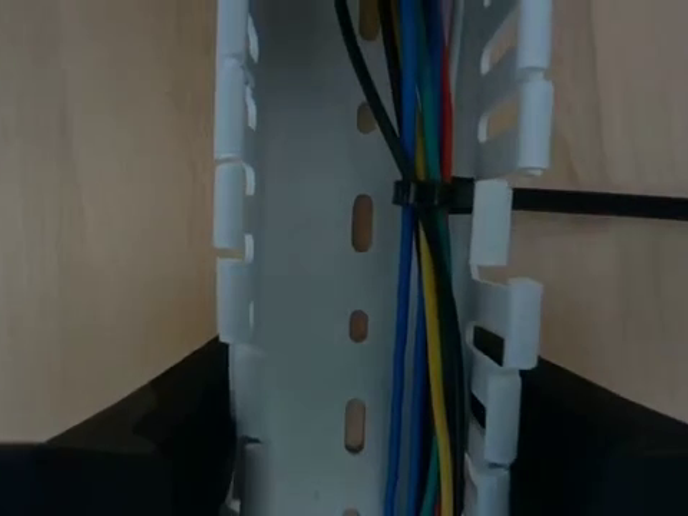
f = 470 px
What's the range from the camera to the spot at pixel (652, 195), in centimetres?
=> The camera is 11.8 centimetres from the spot at pixel (652, 195).
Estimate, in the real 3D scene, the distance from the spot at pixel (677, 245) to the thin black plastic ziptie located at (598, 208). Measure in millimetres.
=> Somewhere around 23 millimetres.
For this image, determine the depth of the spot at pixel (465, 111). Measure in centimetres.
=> Around 9.8 centimetres.
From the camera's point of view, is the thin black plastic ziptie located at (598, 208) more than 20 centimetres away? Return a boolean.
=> False
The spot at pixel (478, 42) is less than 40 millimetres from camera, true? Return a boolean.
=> False
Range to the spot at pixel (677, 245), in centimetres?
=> It's about 12.1 centimetres away.
